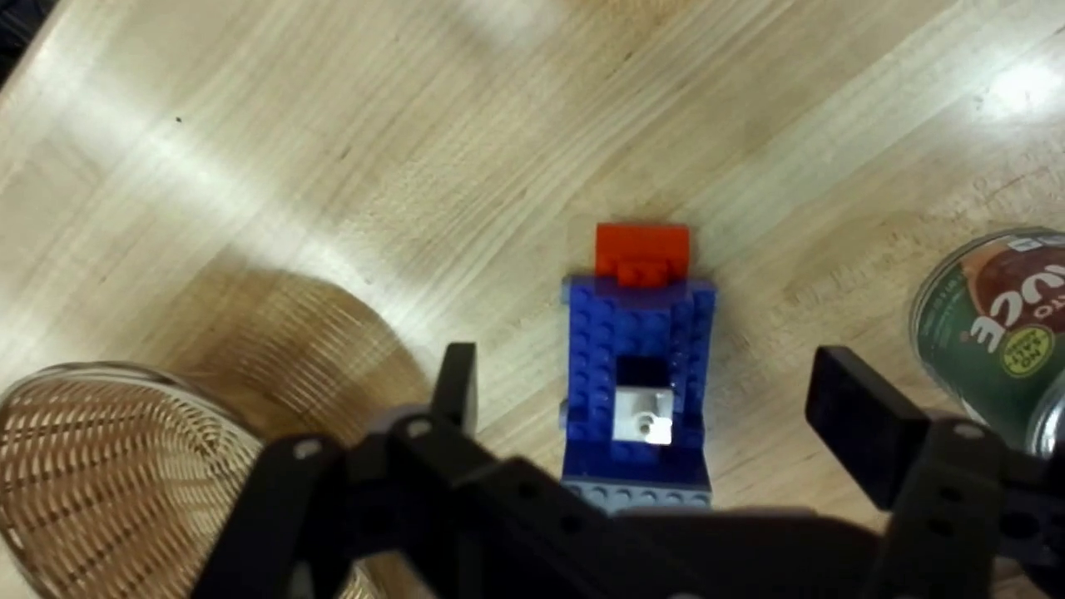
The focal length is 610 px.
the red nose located at x=642, y=249 measured width: 32 mm
d(the little white knob located at x=642, y=418, the grey roof located at x=641, y=497): 36 mm
lens-to-grey roof located at x=641, y=497 distance: 193 mm
the red nose located at x=642, y=249 or the little white knob located at x=642, y=418 farther away: the red nose
